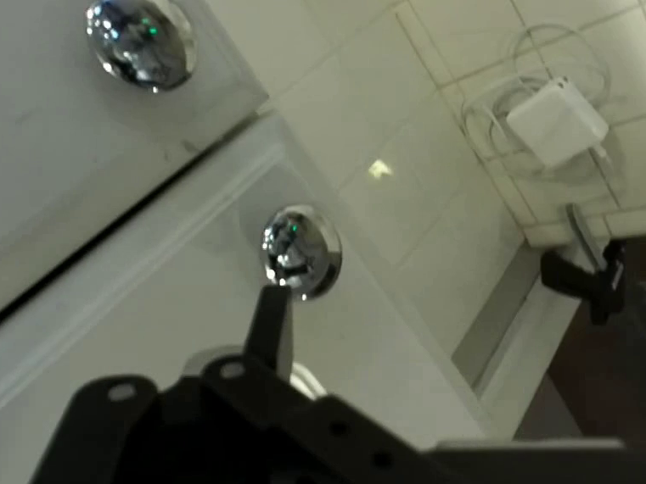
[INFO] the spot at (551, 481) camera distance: 9 cm
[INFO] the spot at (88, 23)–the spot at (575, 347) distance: 240 cm
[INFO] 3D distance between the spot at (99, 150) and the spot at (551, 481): 14 cm
